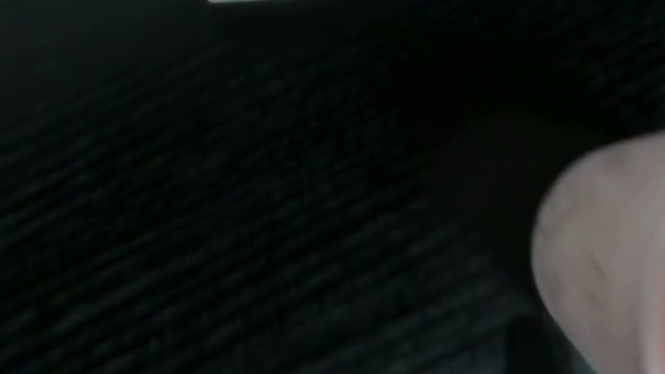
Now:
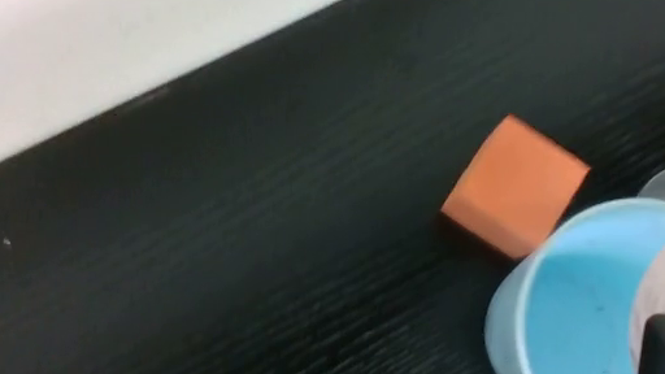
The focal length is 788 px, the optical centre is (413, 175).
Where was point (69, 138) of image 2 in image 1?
out of view
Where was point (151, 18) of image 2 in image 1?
out of view
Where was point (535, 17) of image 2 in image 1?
out of view
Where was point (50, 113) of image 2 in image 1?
out of view
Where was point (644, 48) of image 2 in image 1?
out of view
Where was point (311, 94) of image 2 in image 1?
out of view
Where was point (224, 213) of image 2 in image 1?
out of view
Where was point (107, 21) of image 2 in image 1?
out of view
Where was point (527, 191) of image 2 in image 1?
out of view
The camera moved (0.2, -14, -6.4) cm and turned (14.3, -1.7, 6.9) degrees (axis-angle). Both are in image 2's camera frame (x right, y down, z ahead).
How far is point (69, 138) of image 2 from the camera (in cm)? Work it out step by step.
In image 1: out of view, so can't triangulate
Depth ≈ 32.8 cm
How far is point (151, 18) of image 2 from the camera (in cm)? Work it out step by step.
In image 1: out of view, so can't triangulate
Depth ≈ 29.6 cm
